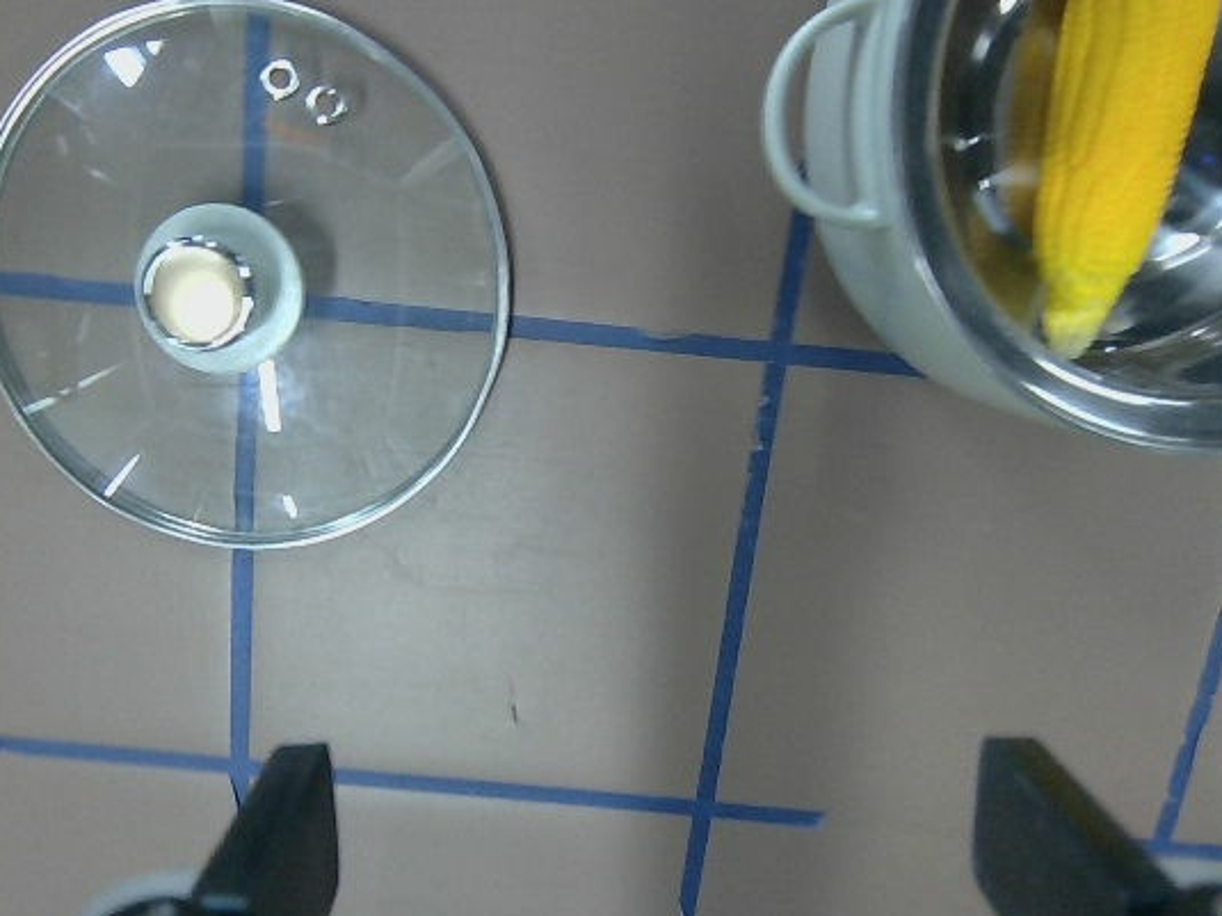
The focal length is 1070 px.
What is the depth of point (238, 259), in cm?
42.1
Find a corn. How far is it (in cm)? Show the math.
Location: (1115, 145)
Opposite edges: (1045, 138), (1177, 166)
Span in the image = sqrt((1177 - 1045)^2 + (166 - 138)^2) = 135 px
Physical span ≈ 4.5 cm
Depth = focal length * physical span / span in the image = 1070 * 4.5 / 135 = 35.7 cm
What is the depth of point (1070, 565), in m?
0.516
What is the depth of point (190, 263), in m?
0.414
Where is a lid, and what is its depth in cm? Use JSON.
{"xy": [355, 371], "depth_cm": 49.1}
